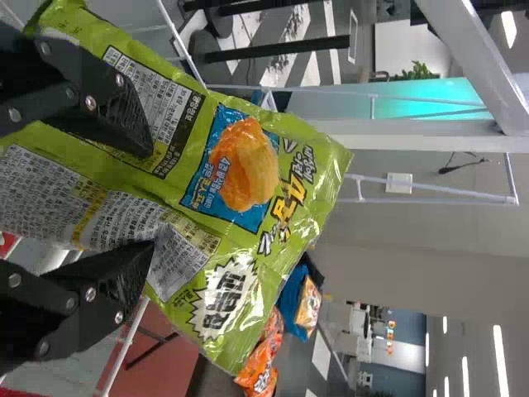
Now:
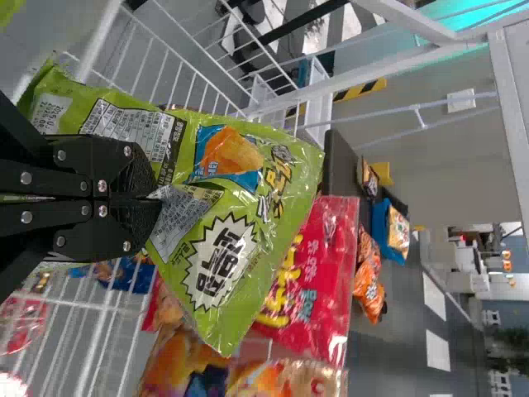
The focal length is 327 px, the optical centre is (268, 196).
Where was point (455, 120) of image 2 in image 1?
[390, 201]
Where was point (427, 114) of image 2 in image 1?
[367, 188]
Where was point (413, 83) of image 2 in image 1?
[359, 150]
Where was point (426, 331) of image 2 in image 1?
[307, 390]
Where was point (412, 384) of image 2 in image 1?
out of view
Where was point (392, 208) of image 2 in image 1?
[308, 279]
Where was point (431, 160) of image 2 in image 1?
[359, 236]
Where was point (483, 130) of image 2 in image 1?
[415, 220]
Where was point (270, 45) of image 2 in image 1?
[228, 63]
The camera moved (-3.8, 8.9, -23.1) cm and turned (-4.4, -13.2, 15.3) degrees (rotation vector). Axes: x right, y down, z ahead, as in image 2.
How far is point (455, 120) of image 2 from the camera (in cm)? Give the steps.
Match in image 1: (390, 201)
Lens distortion: small
Without the rotation = (390, 201) rotated by (4.4, 13.2, -15.3) degrees = (479, 128)
Disparity in x = 479 − 455 = 24 px
Pixels from centre = 479 − 268 = 211 px
Depth = (focal length × move right − pixels from centre × move ahead) ÷ disparity = (327 × (-3.8) − 211 × (-23.1)) ÷ 24 = (-1242.6 − (-4874.1)) ÷ 24 = 3631.5 ÷ 24 = 151.3 cm
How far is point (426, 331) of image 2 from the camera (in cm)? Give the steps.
Match in image 1: (307, 390)
Lens distortion: small
Without the rotation = (307, 390) rotated by (4.4, 13.2, -15.3) degrees = (432, 343)
Disparity in y = 343 − 331 = 12 px
Pixels from centre = 343 − 196 = 147 px
Depth = (focal length × move down − pixels from centre × move ahead) ÷ disparity = (327 × 8.9 − 147 × (-23.1)) ÷ 12 = (2910.3 − (-3395.7)) ÷ 12 = 6306 ÷ 12 = 525.5 cm
